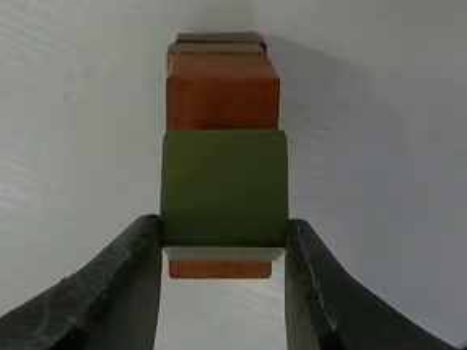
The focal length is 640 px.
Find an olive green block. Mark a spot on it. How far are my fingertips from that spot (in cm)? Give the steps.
Where the fingertips would meet: at (222, 233), depth ≈ 14.9 cm
Olive green block: at (223, 179), depth ≈ 15.2 cm
Forward = object depth - fingertip depth = 15.2 - 14.9 = 0.3 cm
Right of the fingertips ≈ 0.0 cm
Down from the fingertips ≈ -1.2 cm
Straight-line distance = sqrt(forward^2 + right^2 + down^2) = sqrt(0.3^2 + 0.0^2 + (-1.2)^2) = 1.2 cm
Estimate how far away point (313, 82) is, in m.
0.24
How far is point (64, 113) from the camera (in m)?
0.24
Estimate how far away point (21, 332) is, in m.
0.08
